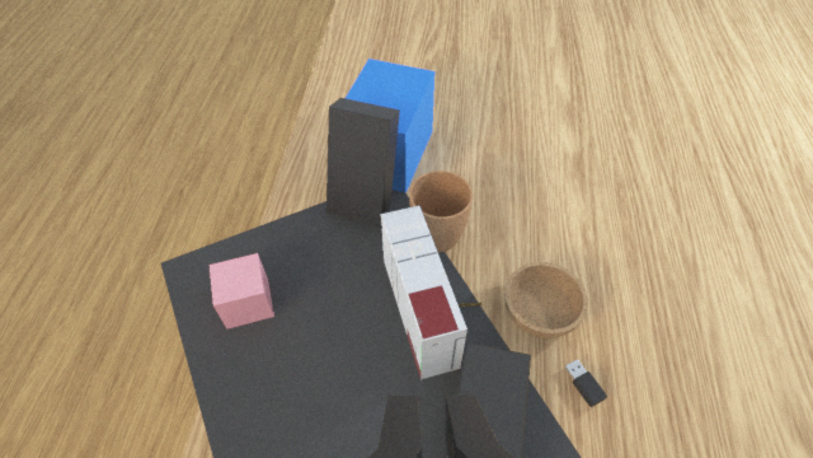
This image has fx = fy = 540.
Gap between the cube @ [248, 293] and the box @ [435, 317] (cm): 10.2 centimeters
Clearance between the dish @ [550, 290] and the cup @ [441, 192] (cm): 5.6 centimeters
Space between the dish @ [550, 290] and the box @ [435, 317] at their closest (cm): 5.0 centimeters
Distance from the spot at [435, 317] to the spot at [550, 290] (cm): 13.5 centimeters
